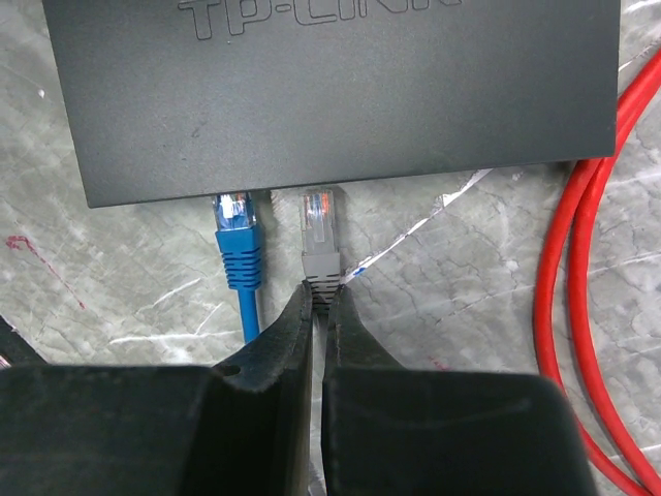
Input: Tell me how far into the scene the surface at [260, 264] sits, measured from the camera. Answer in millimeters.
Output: It's 146 millimeters away.
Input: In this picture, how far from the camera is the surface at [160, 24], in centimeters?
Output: The surface at [160, 24] sits about 11.4 centimeters away.
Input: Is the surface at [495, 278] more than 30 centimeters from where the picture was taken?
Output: no
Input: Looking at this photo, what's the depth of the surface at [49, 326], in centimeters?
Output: The camera is 16.7 centimeters from the surface at [49, 326].
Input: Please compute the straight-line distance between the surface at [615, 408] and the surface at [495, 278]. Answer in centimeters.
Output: 6.5 centimeters or so.
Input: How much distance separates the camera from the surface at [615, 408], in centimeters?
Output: Approximately 14.7 centimeters.
